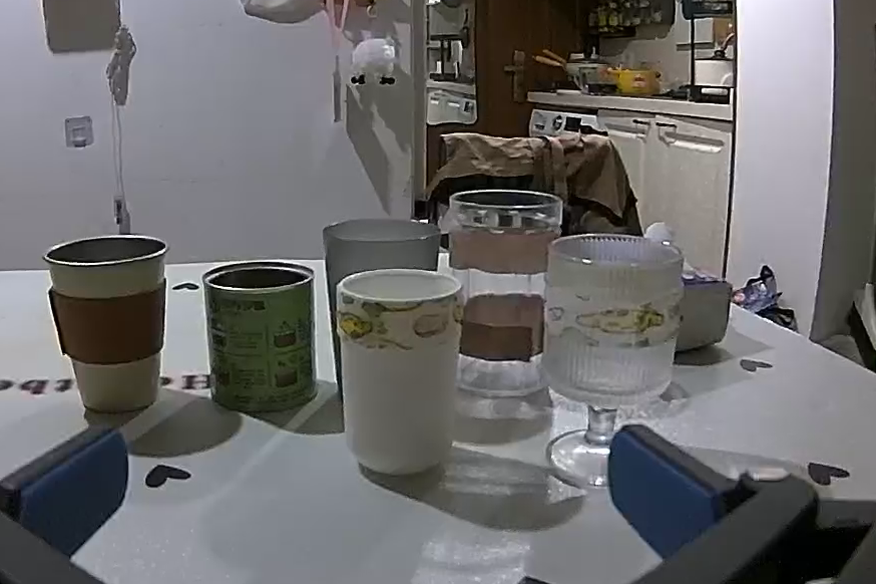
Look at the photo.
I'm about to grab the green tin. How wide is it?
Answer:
~6.5 cm.
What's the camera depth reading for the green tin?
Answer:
~44.9 cm.
